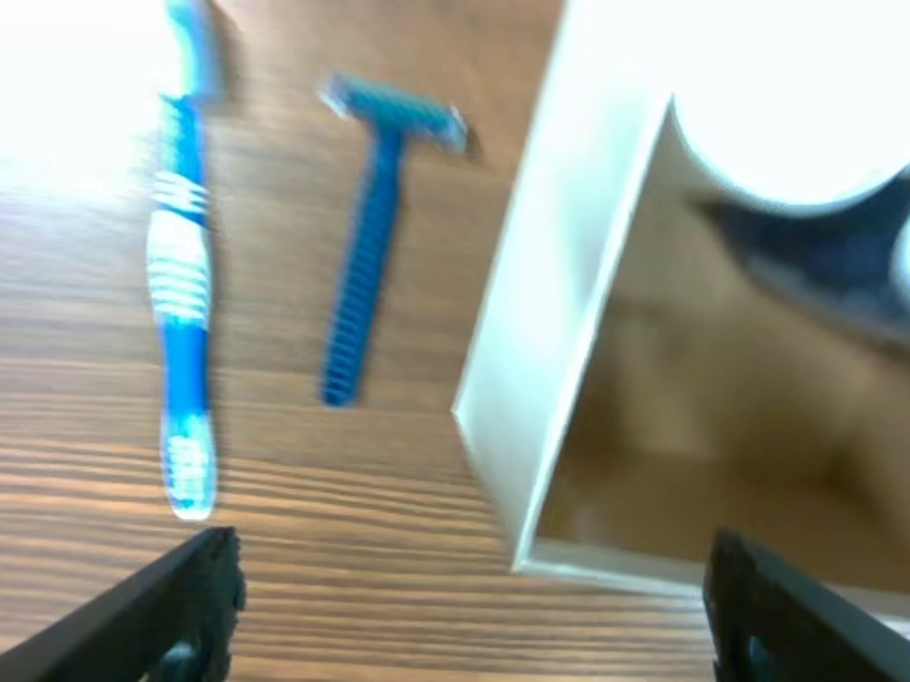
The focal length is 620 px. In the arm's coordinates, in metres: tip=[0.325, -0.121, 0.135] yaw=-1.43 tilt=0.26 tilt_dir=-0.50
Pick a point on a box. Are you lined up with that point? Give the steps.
Box: pixel (675, 410)
Spot straight below the gripper: (414, 335)
Error right in the picture ≈ 0.112 m
Error up in the picture ≈ -0.036 m
Picture right, in the arm's axes = (cos(yaw), sin(yaw)) = (cos(-1.43), sin(-1.43)) = (0.140, -0.990)
Picture up, in the arm's axes = (-sin(yaw), cos(yaw)) = (0.990, 0.140)
Move = error right × picture right + error up × picture up = 0.112 × (0.140, -0.990) + (-0.036) × (0.990, 0.140) = (-0.020, -0.116) m
New position = tip + move = (0.325, -0.121) + (-0.020, -0.116) = (0.305, -0.237) m
Length of the move = √((-0.020)² + (-0.116)²) = 0.118 m
Lined up (within 0.02 m)? 0.118 ≥ 0.02, so no
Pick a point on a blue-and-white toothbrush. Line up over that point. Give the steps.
Blue-and-white toothbrush: pixel (179, 237)
Spot straight below the gripper: (414, 335)
Error right in the picture ≈ -0.081 m
Error up in the picture ≈ 0.038 m
Picture right, in the arm's axes = (cos(yaw), sin(yaw)) = (cos(-1.43), sin(-1.43)) = (0.140, -0.990)
Picture up, in the arm's axes = (-sin(yaw), cos(yaw)) = (0.990, 0.140)
Move = error right × picture right + error up × picture up = -0.081 × (0.140, -0.990) + 0.038 × (0.990, 0.140) = (0.026, 0.086) m
New position = tip + move = (0.325, -0.121) + (0.026, 0.086) = (0.351, -0.035) m
Length of the move = √(0.026² + 0.086²) = 0.090 m
Lined up before moving (within 0.02 m)? 0.090 ≥ 0.02, so no
